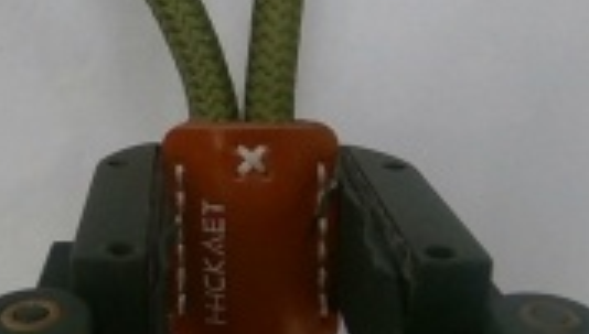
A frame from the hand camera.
Relative to the camera, the spot at (127, 137) sits at a depth of one hundred twenty-seven millimetres.
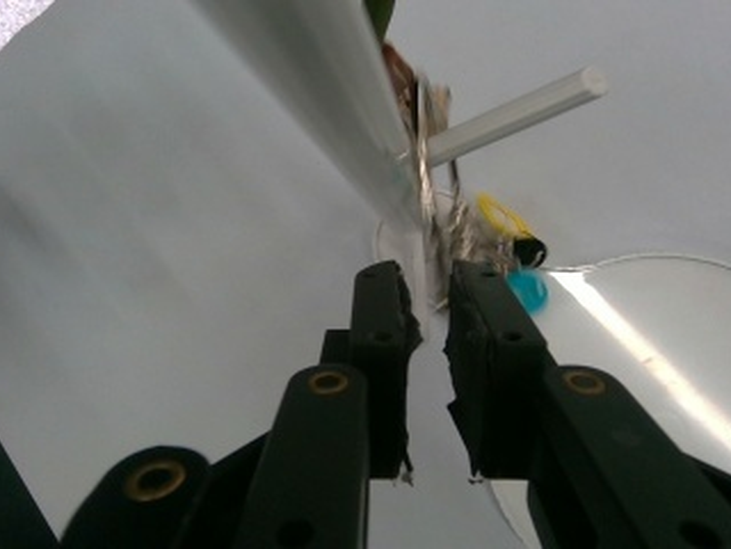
Relative to the camera, the spot at (627, 44) sits at a depth of two hundred fifty-eight millimetres.
